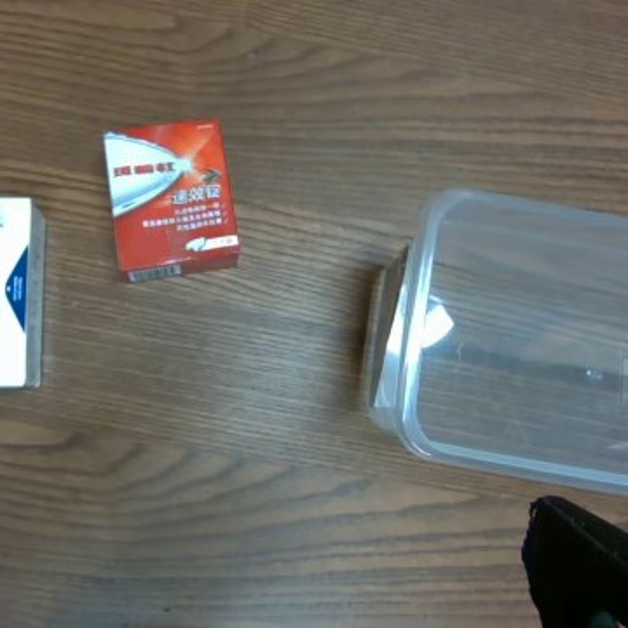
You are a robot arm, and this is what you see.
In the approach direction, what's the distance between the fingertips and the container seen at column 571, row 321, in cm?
26.6 cm.
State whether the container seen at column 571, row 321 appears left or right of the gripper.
Right.
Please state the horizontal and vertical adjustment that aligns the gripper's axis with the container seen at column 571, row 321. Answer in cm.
21.2 cm to the right and 9.6 cm down.
